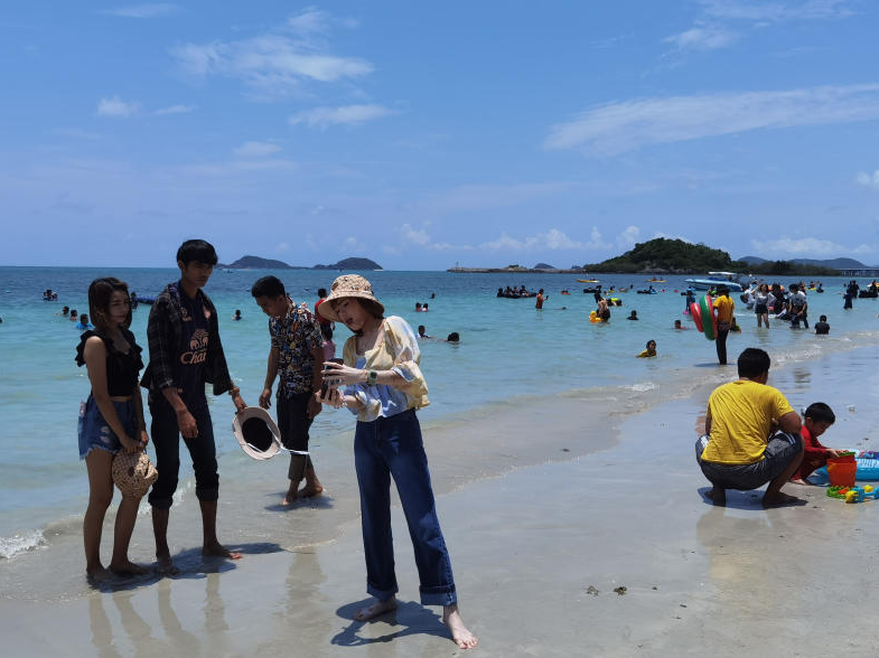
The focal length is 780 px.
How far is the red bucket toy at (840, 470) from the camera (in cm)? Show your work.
Edge pixels: (841, 455), (841, 487)
True span: about 27.1 cm
Span in pixels = 487 - 455 = 32 px
Distance = focal length * true span / span in pixels = 780 * 27.1 / 32 = 660.6 cm
